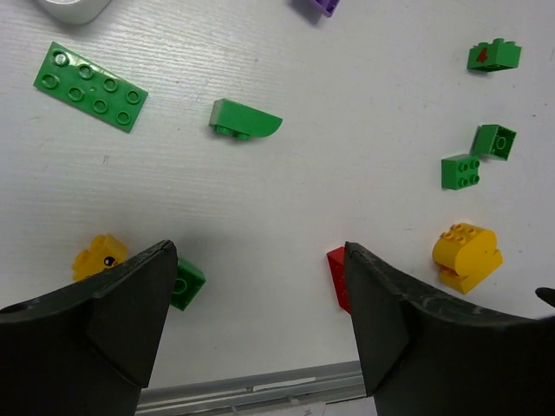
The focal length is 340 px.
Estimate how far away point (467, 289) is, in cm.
37.8
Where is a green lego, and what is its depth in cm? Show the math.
Location: (68, 77)
Edges: (79, 108), (101, 67)
Apparent span = √((101 − 79)² + (108 − 67)²) = 47 px
Real span ≈ 3.2 cm
Distance from the camera = focal length × real span ÷ apparent span = 340 × 3.2 ÷ 47 = 23.1 cm
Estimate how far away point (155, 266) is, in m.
0.124
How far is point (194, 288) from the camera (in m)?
0.274
